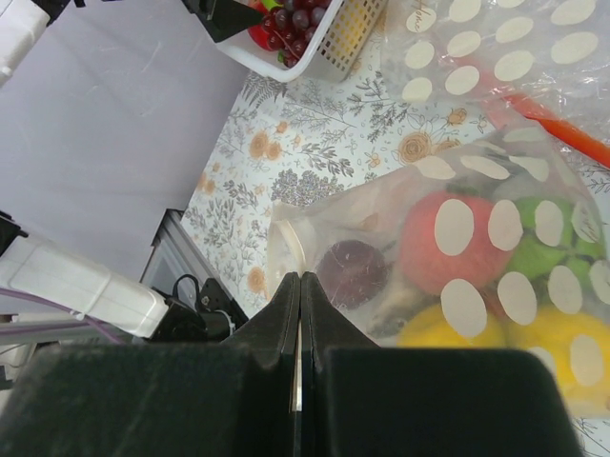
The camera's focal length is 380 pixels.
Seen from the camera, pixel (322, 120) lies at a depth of 21 inches.
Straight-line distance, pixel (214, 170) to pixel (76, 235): 11 inches.
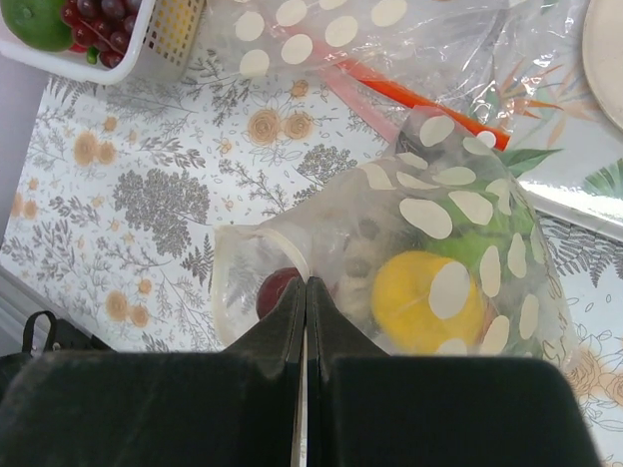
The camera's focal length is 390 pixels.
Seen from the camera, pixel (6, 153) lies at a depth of 23 inches.
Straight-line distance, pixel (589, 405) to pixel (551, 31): 12 inches.
